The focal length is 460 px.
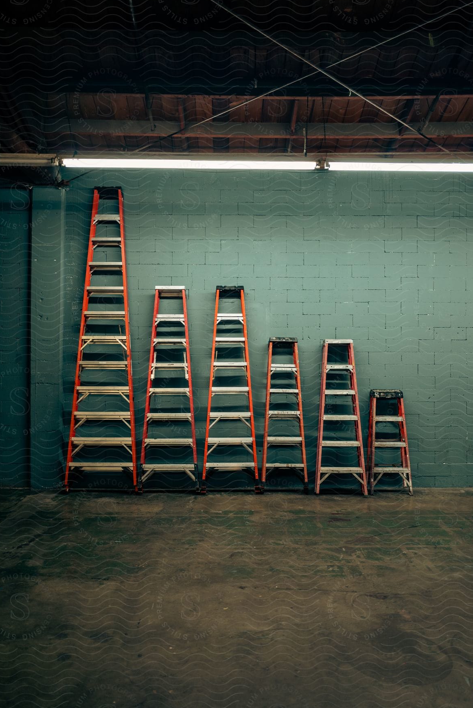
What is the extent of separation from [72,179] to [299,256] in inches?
101

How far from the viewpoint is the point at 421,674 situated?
6.79 ft

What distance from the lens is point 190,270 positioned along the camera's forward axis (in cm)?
491

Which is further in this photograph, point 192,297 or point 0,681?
point 192,297

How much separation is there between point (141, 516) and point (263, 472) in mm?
1262

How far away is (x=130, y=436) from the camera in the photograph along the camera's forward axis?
4.68 meters

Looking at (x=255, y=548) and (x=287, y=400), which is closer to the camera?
(x=255, y=548)

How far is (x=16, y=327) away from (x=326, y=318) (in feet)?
10.8

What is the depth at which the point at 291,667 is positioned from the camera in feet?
6.89

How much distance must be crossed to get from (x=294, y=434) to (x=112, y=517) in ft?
6.51

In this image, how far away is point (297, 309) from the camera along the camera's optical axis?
494cm

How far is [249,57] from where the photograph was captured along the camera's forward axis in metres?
3.88

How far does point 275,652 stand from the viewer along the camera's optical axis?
2207mm

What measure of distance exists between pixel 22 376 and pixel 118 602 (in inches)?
117

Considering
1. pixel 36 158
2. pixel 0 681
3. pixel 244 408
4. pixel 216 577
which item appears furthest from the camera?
pixel 244 408

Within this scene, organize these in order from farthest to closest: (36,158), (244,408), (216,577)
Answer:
(244,408) → (36,158) → (216,577)

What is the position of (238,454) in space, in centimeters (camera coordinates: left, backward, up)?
(-2, -481, -105)

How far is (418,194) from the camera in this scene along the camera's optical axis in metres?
5.00

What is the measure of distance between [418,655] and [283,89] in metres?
4.38

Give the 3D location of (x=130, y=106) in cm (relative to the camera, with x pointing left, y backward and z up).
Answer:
(103, -444, 239)

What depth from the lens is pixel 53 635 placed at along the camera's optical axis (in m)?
2.33

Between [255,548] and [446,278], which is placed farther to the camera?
[446,278]

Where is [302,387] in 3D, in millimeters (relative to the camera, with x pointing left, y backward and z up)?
(-697, -4876, -361)
